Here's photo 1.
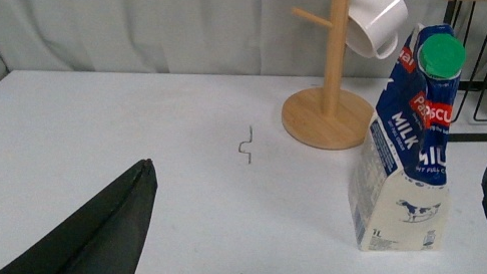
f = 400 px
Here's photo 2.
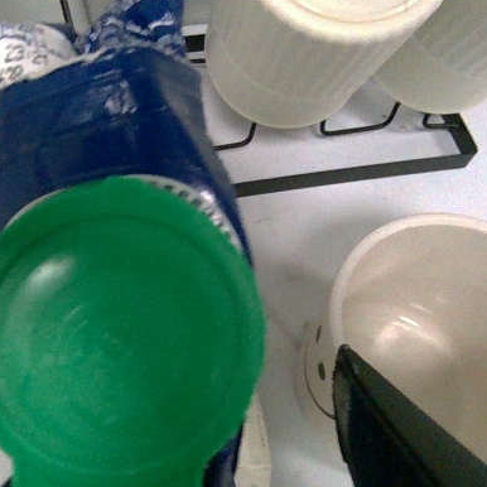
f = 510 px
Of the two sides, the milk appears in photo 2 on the left.
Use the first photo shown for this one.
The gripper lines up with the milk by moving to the right.
